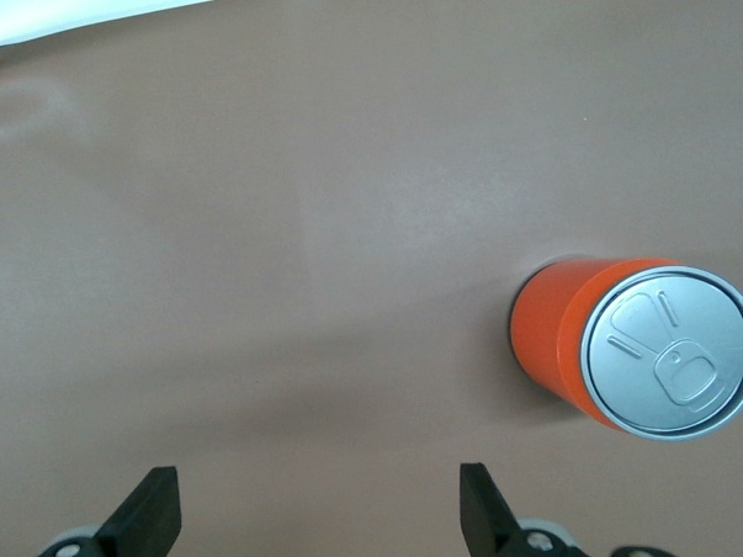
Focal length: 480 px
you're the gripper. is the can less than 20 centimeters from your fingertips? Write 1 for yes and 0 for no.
0
